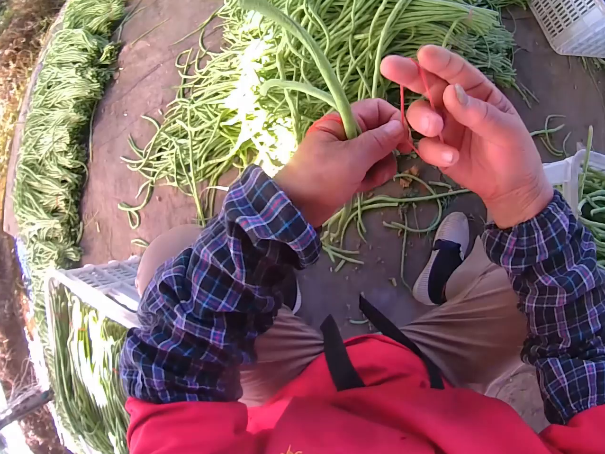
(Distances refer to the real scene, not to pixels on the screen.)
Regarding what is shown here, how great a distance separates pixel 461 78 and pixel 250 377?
38.5cm

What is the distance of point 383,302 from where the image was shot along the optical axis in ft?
2.238

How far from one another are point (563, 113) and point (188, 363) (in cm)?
113.4

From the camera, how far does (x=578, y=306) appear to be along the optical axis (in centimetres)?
15.8

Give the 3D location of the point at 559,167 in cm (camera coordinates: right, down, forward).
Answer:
(43.6, -10.1, 34.9)

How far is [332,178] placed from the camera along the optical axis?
178 mm

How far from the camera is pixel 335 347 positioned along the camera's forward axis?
393 millimetres

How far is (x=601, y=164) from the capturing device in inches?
13.18

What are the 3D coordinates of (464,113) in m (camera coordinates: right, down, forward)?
(0.096, -0.069, 0.147)

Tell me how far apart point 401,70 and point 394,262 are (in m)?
0.575

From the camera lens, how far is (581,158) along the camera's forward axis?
31.3 cm

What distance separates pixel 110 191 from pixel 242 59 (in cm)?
56.9

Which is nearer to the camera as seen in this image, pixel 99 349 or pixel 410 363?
pixel 410 363

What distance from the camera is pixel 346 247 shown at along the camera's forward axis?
687 mm

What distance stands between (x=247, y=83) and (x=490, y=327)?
0.646 m

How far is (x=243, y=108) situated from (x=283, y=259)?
49.8cm

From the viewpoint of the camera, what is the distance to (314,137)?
0.191 metres

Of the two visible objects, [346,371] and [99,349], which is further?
[99,349]

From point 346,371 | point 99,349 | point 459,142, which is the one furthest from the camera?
point 99,349

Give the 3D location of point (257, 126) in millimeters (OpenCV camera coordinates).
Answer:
(-104, -220, 618)

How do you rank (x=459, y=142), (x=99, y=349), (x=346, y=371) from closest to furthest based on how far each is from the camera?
(x=459, y=142), (x=346, y=371), (x=99, y=349)

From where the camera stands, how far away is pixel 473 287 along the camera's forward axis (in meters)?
0.339

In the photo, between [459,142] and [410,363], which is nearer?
[459,142]
